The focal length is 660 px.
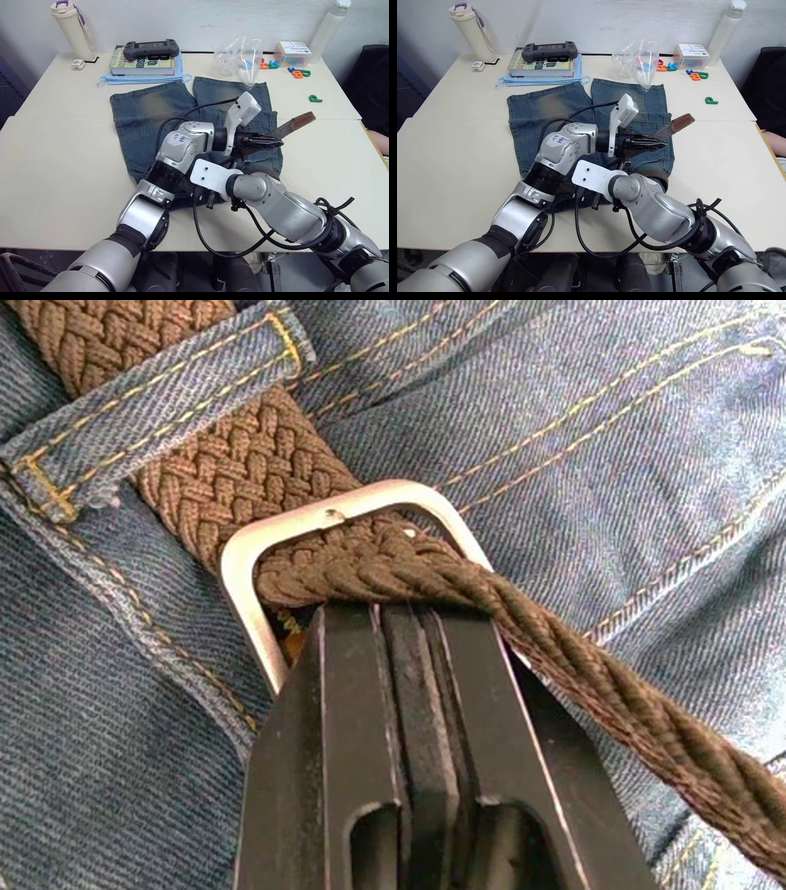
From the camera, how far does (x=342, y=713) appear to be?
0.063 m

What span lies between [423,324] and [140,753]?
0.087 metres

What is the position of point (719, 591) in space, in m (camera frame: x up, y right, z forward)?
(0.001, 0.068, 0.145)

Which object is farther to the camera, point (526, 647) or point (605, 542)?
point (605, 542)

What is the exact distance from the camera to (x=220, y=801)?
0.098 m

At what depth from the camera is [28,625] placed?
0.297ft

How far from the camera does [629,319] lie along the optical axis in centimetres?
13.7

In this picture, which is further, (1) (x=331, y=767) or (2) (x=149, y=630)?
(2) (x=149, y=630)

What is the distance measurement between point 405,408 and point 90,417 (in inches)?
2.12

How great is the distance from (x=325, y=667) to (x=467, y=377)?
7.4cm

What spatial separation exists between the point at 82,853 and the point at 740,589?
0.134m

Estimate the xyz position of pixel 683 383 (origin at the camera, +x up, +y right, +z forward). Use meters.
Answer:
(0.044, 0.060, 0.142)

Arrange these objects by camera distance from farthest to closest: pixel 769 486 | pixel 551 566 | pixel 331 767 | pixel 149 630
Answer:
pixel 769 486
pixel 551 566
pixel 149 630
pixel 331 767

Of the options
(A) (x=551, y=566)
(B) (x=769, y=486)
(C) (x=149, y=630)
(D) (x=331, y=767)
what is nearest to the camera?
(D) (x=331, y=767)

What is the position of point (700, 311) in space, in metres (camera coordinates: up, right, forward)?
(0.060, 0.065, 0.145)

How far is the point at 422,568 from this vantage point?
8.3cm

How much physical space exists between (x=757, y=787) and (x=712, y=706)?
0.071 m

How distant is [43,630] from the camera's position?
0.091 meters

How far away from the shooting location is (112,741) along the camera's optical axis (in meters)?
0.093

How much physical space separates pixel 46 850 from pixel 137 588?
0.125ft

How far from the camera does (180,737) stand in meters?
0.097

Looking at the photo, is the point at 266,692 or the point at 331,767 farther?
the point at 266,692

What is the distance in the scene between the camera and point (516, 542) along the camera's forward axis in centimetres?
12.0
